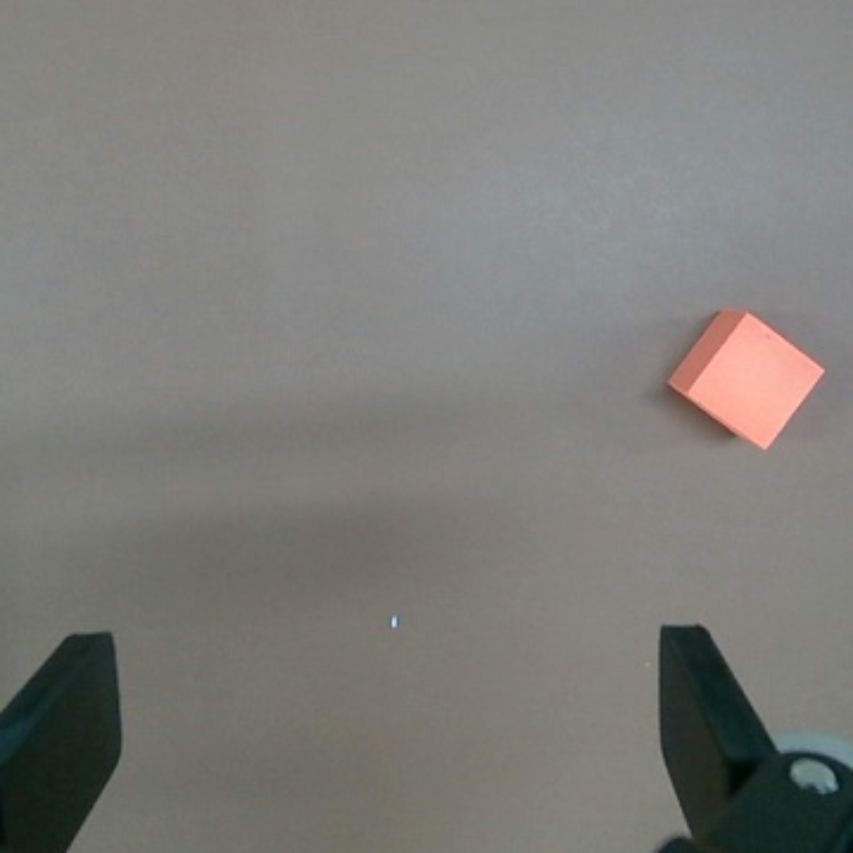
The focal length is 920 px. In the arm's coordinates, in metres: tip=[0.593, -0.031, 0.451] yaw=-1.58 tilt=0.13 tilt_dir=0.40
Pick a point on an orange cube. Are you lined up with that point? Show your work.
Orange cube: at (742, 376)
Going straight down, the gripper lands at: (462, 399)
Offset right in the picture ≈ 0.170 m
Offset up in the picture ≈ 0.018 m
Picture right, in the arm's axes = (cos(yaw), sin(yaw)) = (cos(-1.58), sin(-1.58)) = (-0.009, -1.000)
Picture up, in the arm's axes = (-sin(yaw), cos(yaw)) = (1.000, -0.009)
Move = offset right × picture right + offset up × picture up = 0.170 × (-0.009, -1.000) + 0.018 × (1.000, -0.009) = (0.016, -0.170) m
Goal = tip + move = (0.593, -0.031) + (0.016, -0.170) = (0.609, -0.201) m
Distance to move = √(0.016² + (-0.170)²) = 0.171 m
Lined up (within 0.02 m)? 0.171 ≥ 0.02, so no
